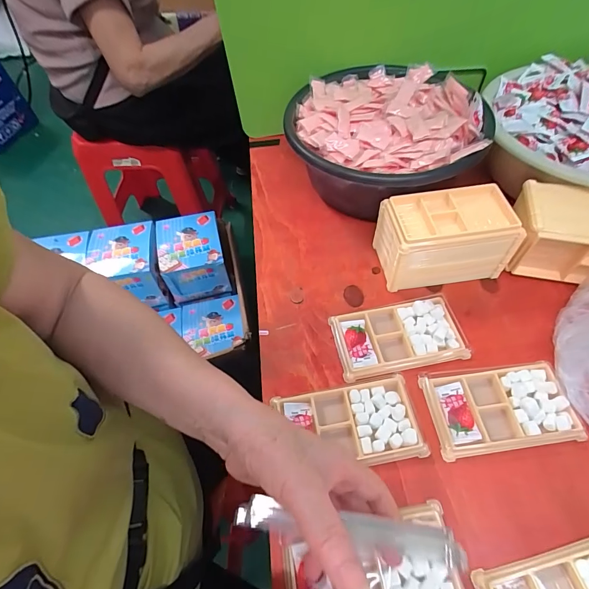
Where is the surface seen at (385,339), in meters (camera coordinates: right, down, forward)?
(0.101, 0.049, 0.391)

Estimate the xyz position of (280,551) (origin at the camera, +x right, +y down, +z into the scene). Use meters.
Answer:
(-0.011, 0.212, 0.292)

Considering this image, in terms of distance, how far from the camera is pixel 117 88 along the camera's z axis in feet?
2.571

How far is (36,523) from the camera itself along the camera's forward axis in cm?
21.1

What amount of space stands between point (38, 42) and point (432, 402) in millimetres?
980

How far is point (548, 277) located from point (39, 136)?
2175mm

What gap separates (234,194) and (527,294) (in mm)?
1259

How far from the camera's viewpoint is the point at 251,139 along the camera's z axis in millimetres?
614

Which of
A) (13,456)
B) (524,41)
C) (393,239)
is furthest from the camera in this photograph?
(524,41)

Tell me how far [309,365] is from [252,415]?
13.7 cm

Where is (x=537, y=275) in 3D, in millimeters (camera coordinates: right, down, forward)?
(298, -23, 430)

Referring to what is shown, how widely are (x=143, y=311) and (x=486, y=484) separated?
0.343 meters

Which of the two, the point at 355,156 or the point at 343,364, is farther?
the point at 355,156

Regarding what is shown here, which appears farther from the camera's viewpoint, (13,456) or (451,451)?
(451,451)

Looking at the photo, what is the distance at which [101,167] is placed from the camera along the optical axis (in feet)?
3.378

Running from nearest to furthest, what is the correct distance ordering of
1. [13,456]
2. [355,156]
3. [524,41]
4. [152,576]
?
[13,456], [152,576], [355,156], [524,41]

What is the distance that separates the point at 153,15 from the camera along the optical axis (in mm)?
809

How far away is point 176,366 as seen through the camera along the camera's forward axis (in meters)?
0.280

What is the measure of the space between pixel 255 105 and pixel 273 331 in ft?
1.773

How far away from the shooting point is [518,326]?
0.402 m

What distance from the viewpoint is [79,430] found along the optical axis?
254mm

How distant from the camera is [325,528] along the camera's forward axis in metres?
0.200

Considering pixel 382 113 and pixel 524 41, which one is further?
pixel 524 41
